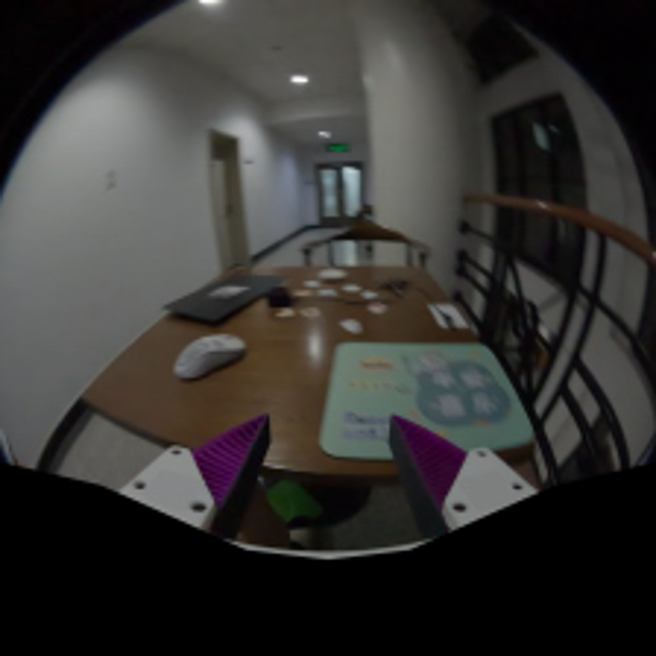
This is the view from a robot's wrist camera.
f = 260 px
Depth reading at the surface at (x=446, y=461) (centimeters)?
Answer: about 10cm
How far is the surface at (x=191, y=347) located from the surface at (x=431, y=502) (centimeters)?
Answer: about 38cm
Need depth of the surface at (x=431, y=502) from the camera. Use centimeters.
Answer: about 7cm
